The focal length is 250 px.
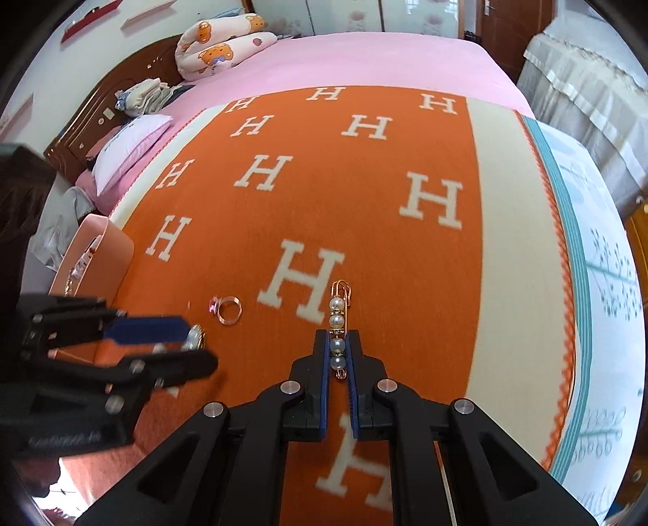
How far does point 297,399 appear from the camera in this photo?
74 millimetres

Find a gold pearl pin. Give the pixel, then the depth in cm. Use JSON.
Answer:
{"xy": [337, 308], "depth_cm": 13.2}

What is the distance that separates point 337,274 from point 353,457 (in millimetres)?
104

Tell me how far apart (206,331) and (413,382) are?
0.421 feet

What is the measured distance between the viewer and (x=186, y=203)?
20.7 centimetres

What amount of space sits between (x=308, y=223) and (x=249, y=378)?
107mm

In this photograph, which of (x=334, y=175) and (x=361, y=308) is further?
(x=334, y=175)

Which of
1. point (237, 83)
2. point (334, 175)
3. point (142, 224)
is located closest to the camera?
point (334, 175)

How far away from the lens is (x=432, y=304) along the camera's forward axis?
5.10 inches

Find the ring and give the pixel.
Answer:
(228, 310)

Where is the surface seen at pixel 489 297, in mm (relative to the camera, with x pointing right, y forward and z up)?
(90, 125, -11)

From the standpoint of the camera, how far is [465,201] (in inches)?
6.15

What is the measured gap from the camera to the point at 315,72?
0.637m

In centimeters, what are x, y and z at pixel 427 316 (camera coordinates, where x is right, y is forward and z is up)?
(5.0, 12.7, -2.1)

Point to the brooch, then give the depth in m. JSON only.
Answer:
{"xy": [195, 336], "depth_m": 0.139}

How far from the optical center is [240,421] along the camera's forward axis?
0.065m

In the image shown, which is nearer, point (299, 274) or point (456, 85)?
point (299, 274)

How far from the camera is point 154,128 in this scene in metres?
0.601

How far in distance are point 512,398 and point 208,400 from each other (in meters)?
0.176

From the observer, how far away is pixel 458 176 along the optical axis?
0.549 feet
